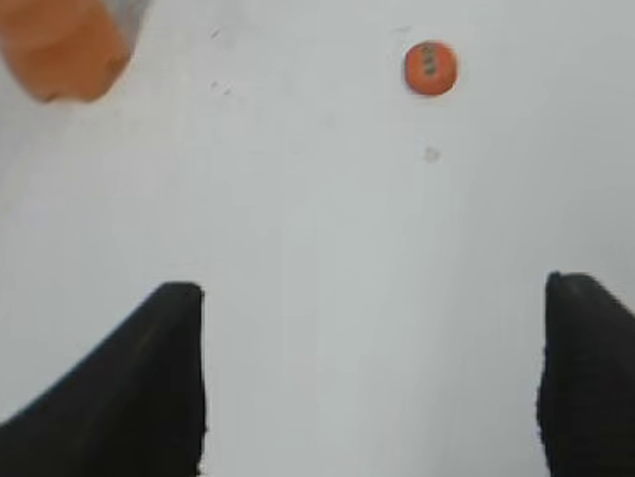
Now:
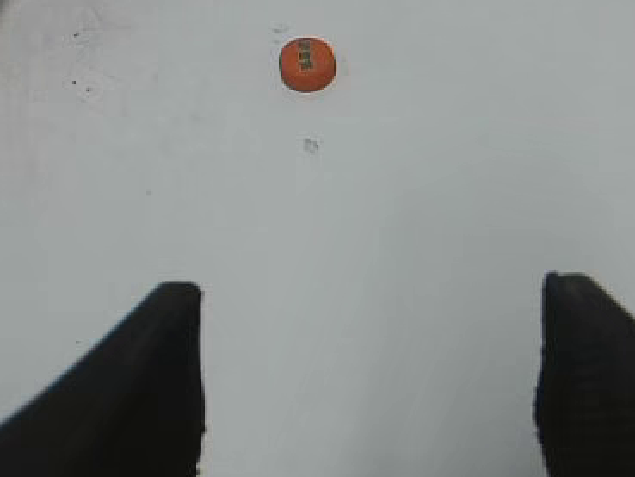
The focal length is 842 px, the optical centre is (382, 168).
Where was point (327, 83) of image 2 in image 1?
[448, 88]
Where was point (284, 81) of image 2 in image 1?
[407, 86]
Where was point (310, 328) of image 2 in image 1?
[431, 335]
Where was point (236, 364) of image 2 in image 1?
[363, 365]
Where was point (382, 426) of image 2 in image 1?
[497, 433]
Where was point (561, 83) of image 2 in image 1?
out of view
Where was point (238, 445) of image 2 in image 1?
[365, 441]
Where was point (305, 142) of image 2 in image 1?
[425, 150]
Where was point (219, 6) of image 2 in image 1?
[345, 6]
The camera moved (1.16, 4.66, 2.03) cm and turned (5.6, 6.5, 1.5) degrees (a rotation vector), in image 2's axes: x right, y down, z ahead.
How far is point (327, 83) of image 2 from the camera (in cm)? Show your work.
In image 1: (448, 88)
Lens distortion: small
Corrected for the turn = (448, 88) rotated by (-5.6, -6.5, -1.5) degrees = (351, 170)
Parallax in y = 170 − 83 = 87 px
Pixels from centre = 170 − 168 = 2 px
Depth = (focal length × move down − pixels from centre × move ahead) / parallax = (842 × 4.66 − 2 × 2.03) / 87 = (3923.72 − 4.06) / 87 = 3919.66 / 87 = 45.1 cm
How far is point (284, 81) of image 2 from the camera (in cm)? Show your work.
In image 1: (407, 86)
Lens distortion: small
Corrected for the turn = (407, 86) rotated by (-5.6, -6.5, -1.5) degrees = (310, 169)
Parallax in y = 169 − 81 = 88 px
Pixels from centre = 169 − 168 = 1 px
Depth = (focal length × move down − pixels from centre × move ahead) / parallax = (842 × 4.66 − 1 × 2.03) / 88 = (3923.72 − 2.03) / 88 = 3921.69 / 88 = 44.6 cm
